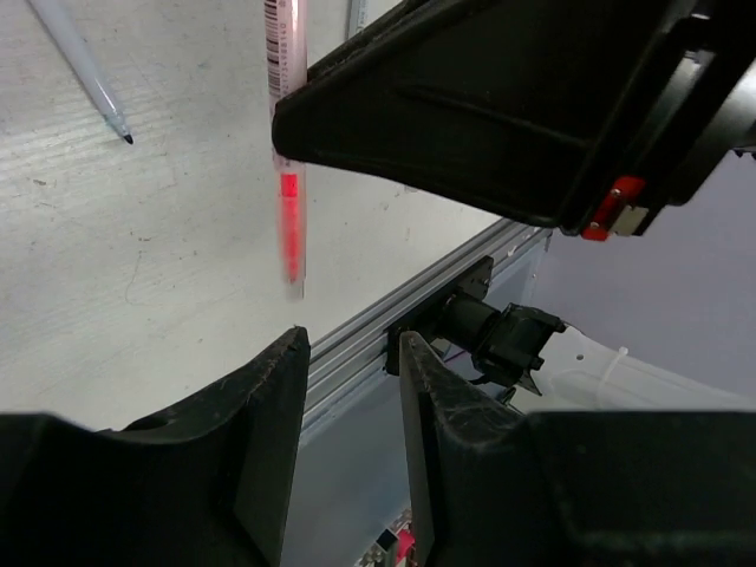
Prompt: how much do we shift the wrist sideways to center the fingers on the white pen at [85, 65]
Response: left: 4.6in

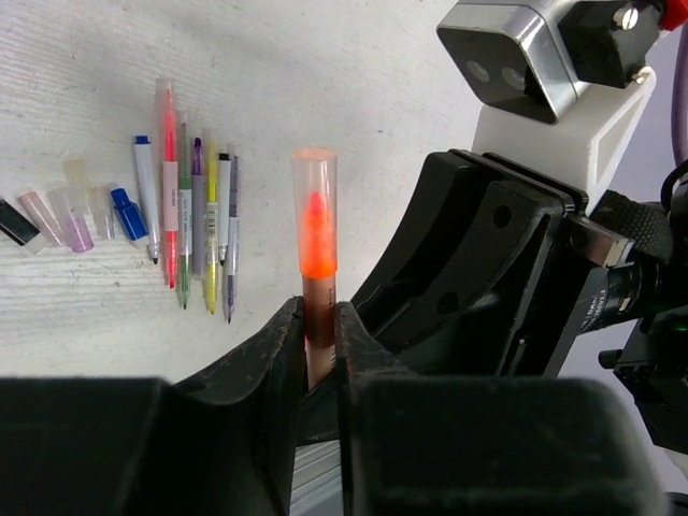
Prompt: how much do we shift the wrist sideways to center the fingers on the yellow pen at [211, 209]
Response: left: 3.5in

